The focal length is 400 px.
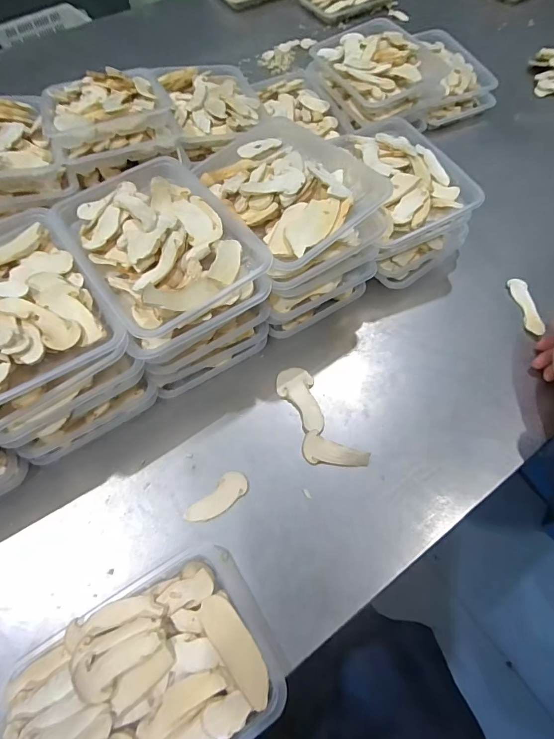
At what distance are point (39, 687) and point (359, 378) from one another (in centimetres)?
37.5

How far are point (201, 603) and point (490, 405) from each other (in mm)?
344

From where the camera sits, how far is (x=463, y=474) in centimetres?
38.0

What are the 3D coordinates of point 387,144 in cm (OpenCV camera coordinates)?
(13.1, -26.6, 46.9)

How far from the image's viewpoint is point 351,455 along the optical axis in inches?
15.25

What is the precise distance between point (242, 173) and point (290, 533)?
0.357 metres

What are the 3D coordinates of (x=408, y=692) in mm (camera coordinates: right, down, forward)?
(125, 306, 376)

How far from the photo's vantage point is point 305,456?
0.391m

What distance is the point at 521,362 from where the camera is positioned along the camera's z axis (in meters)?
0.445

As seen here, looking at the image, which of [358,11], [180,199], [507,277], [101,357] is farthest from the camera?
[358,11]

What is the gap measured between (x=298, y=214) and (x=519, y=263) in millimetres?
335

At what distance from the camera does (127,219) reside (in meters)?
0.361

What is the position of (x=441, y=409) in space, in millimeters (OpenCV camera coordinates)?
(175, 42, 420)

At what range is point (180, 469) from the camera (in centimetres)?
38.9

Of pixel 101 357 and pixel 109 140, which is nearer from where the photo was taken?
pixel 101 357

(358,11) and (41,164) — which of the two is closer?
(41,164)

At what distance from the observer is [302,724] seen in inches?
15.73

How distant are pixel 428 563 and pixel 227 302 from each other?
0.964 meters

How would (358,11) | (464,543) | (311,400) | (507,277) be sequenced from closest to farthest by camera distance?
(311,400)
(507,277)
(358,11)
(464,543)

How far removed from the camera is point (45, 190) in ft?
1.373

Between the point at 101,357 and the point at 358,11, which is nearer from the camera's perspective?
the point at 101,357

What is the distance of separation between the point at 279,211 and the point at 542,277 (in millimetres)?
361

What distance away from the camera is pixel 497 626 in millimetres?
937
